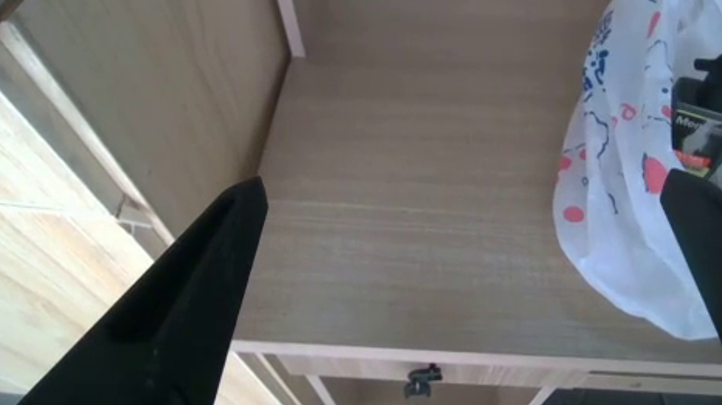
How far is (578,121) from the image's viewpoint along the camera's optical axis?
0.458m

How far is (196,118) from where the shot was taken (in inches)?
16.24

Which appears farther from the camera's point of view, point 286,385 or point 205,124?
point 286,385

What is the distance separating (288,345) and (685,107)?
364mm

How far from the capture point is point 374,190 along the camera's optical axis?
1.551 feet

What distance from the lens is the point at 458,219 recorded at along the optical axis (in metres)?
0.448

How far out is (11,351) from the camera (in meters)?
0.706

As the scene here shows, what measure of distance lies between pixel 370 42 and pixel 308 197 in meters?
0.224

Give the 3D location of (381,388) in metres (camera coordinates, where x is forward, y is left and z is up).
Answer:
(0.945, -0.038, -0.346)

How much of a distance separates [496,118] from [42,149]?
0.383 m

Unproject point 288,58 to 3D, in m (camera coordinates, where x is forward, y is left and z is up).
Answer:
(0.587, 0.080, 0.161)

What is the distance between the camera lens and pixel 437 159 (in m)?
0.489

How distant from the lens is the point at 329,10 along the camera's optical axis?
632 mm

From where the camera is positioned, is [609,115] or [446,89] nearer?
[609,115]

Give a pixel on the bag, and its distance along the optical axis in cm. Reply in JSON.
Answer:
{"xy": [624, 219], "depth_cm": 37.3}

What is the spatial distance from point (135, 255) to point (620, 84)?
39.4 cm

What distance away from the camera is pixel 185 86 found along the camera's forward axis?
0.393 metres

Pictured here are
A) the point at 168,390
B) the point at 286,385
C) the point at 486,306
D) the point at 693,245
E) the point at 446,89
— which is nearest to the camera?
the point at 168,390
